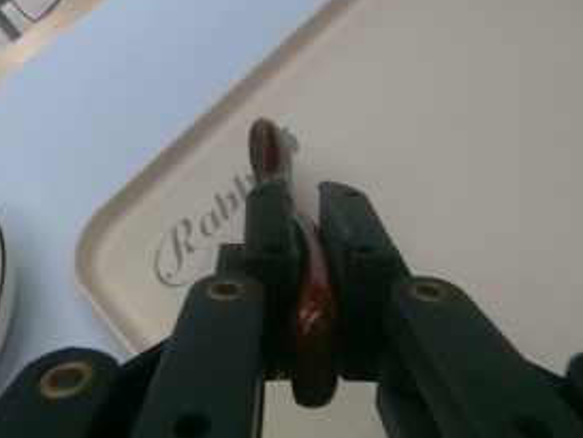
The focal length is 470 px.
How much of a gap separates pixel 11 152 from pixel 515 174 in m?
0.309

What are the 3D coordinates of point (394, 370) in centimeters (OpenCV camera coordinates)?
(1.7, 2.6, 7.9)

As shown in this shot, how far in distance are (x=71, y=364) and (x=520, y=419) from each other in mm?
57

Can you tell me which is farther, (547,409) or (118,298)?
(118,298)

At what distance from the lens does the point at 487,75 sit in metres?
0.233

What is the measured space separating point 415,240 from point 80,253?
0.159 metres

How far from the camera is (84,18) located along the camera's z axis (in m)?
0.396

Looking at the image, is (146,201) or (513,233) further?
(146,201)

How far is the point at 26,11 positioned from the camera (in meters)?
2.086

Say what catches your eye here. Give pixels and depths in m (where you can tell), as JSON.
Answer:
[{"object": "beige tray", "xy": [511, 137], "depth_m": 0.209}, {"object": "glossy brown spoon", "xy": [272, 152]}]

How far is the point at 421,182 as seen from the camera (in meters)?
0.208

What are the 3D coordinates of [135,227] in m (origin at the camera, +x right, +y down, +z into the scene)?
(-0.081, 0.004, 0.237)

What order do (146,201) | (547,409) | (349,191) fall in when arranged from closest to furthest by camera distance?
(547,409)
(349,191)
(146,201)

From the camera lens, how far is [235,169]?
0.242 metres

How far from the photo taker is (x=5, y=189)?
29.1 centimetres

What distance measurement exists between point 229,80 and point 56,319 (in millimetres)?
171

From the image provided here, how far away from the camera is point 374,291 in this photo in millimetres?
85

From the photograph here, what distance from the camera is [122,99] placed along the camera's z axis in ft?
1.021
